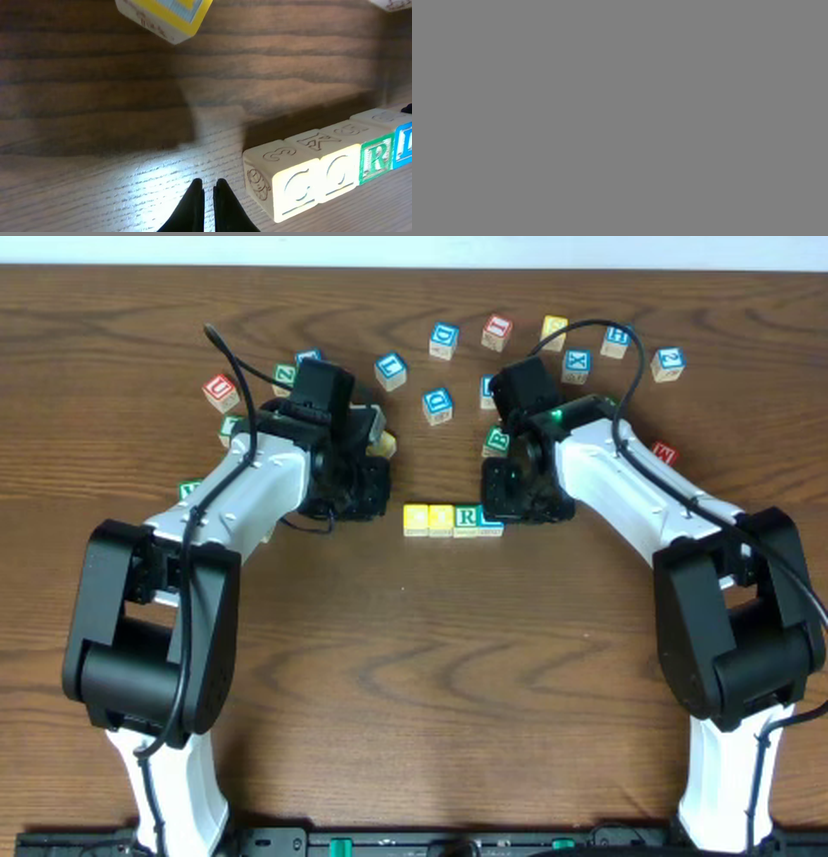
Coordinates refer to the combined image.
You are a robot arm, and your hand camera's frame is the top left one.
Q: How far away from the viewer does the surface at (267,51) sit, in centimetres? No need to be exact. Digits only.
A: 12
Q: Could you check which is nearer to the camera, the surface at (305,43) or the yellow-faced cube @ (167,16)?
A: yellow-faced cube @ (167,16)
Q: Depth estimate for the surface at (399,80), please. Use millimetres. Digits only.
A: 165
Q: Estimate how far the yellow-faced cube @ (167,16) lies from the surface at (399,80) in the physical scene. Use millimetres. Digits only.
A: 192
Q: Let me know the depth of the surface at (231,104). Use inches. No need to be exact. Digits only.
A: 5
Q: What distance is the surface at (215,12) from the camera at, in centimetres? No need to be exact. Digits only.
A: 10
